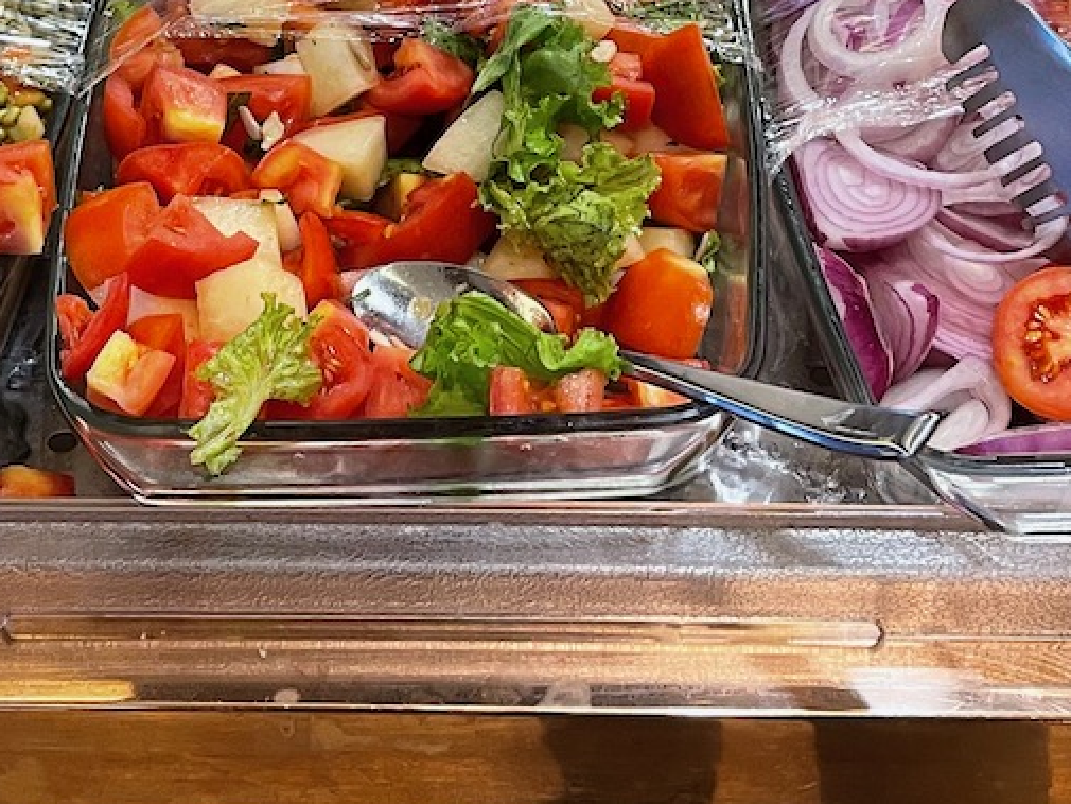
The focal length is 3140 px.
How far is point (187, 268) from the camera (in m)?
0.791
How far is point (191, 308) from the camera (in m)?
0.785
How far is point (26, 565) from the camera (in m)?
0.703
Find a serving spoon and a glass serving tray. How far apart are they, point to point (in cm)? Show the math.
Serving spoon: at (707, 389), depth ≈ 72.3 cm
Glass serving tray: at (471, 548), depth ≈ 70.6 cm
Gap across the image ≈ 6.4 cm
Depth gap = 72.3 − 70.6 = 1.7 cm
Total distance = √(gap across the image² + depth gap²) = √(6.4² + 1.7²) = 6.6 cm
